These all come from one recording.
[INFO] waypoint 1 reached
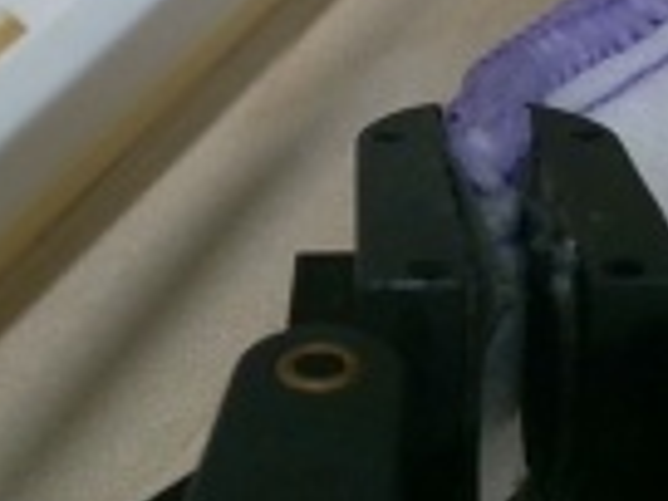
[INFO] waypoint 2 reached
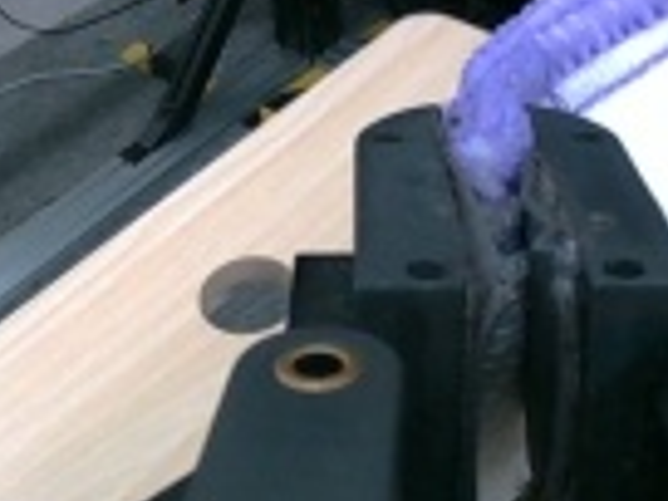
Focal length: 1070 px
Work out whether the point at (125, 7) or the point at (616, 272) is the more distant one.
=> It's the point at (125, 7).
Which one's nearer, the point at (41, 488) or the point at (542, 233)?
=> The point at (542, 233).
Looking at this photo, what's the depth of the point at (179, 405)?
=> Its depth is about 490mm.
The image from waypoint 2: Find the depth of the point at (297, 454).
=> Close to 64mm.
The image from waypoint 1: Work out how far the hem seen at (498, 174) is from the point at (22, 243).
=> That's roughly 65mm.
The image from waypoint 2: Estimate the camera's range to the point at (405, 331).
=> Somewhere near 79mm.
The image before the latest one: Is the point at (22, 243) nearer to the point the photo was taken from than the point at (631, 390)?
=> No.
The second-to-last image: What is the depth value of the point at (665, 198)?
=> Approximately 109mm.
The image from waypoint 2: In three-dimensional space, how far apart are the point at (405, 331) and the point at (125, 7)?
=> Best guess: 1809mm.
